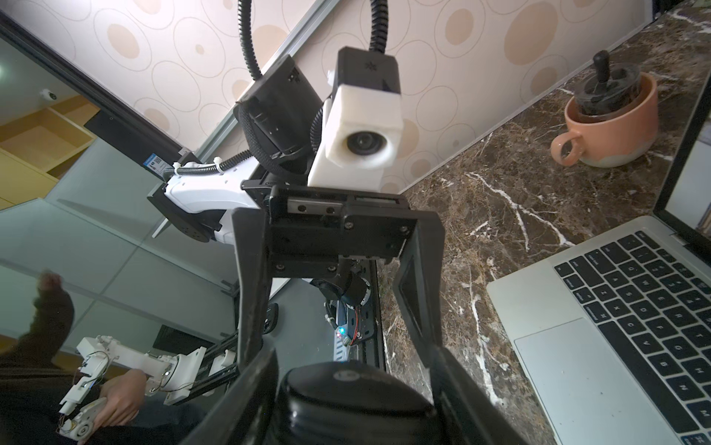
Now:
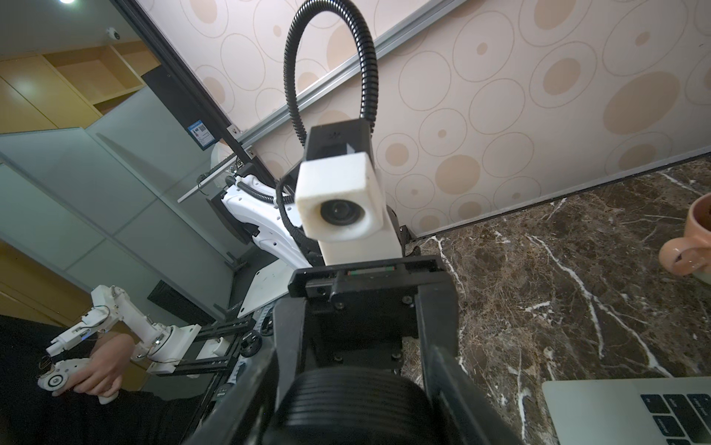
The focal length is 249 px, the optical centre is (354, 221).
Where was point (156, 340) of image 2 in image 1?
[165, 372]
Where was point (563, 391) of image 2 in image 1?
[501, 285]
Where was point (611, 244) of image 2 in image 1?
[528, 159]
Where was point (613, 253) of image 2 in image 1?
[530, 166]
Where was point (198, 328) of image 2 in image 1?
[203, 350]
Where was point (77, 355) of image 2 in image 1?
[88, 402]
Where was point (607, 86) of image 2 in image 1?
[499, 26]
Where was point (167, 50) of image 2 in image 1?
[102, 94]
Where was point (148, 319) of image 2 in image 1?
[151, 355]
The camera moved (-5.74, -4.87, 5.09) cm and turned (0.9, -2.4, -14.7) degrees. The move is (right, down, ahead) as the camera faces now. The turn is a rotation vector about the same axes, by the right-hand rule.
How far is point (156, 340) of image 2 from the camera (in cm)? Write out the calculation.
Same point in image 1: (165, 372)
Lens distortion: small, but non-square pixels can throw off triangulation
Depth by eye ≈ 82.5 cm
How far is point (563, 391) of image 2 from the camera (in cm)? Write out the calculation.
Same point in image 1: (501, 285)
Lens distortion: small, but non-square pixels can throw off triangulation
Depth by eye ≈ 31.7 cm
